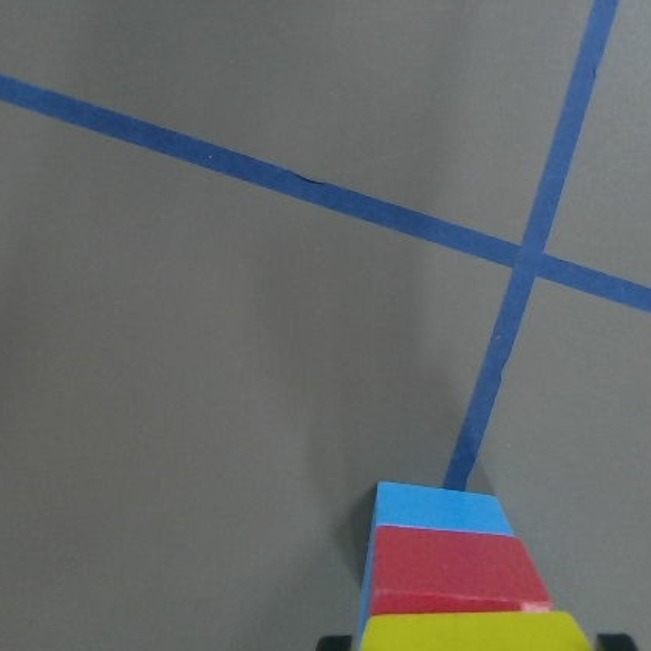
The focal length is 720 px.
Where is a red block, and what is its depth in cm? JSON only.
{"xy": [429, 569], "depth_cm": 20.7}
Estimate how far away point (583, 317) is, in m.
0.295
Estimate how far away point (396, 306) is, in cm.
29.2
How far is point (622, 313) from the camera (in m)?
0.296
